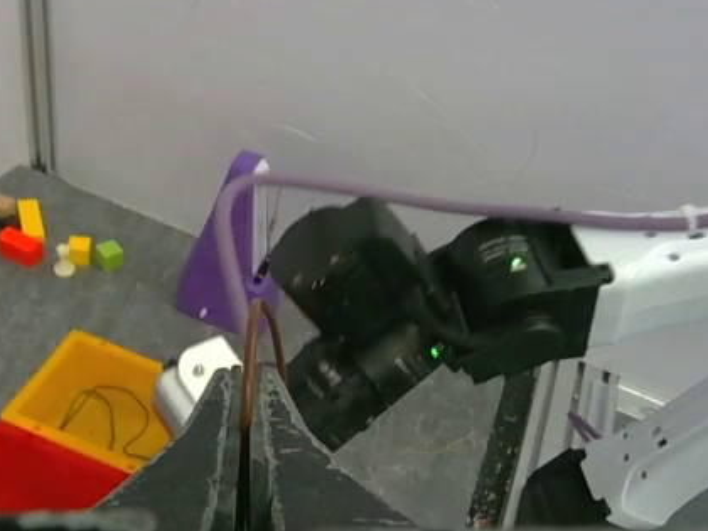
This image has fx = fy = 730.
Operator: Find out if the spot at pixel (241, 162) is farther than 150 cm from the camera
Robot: no
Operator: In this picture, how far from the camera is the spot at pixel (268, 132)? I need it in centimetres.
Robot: Depth: 87.8 cm.
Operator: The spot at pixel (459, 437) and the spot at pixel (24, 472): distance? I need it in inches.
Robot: Estimated: 17.4 in.
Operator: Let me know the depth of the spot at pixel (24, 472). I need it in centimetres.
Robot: Roughly 59.3 cm.
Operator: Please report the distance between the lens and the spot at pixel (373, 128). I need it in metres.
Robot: About 0.832 m.
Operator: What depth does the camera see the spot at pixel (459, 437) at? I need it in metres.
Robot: Close to 0.789 m.
